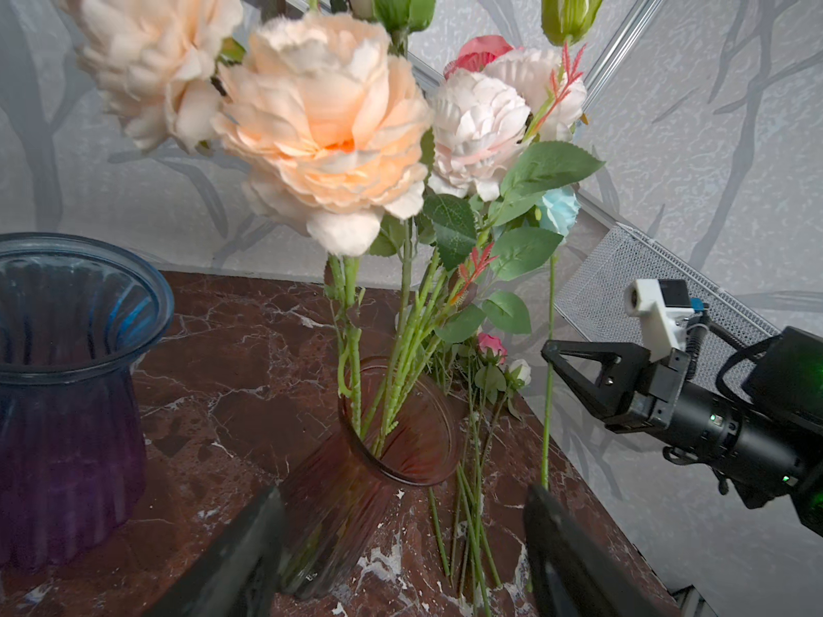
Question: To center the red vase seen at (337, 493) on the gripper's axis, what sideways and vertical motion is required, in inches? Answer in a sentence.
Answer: The sideways and vertical offset from the gripper's axis to the red vase seen at (337, 493) is 1.9 in to the left and 5.8 in down.

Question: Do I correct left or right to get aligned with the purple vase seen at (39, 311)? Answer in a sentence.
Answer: In the photo, the purple vase seen at (39, 311) is found to the left of the gripper.

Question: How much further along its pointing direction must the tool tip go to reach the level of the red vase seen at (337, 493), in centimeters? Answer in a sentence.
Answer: In the gripper's forward direction, the gap from the tips to the red vase seen at (337, 493) measures 11.1 cm.

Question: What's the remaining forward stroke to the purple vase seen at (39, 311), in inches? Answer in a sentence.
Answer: The forward distance from the fingertips along the gripper's pointing direction to the purple vase seen at (39, 311) is 4.7 in.

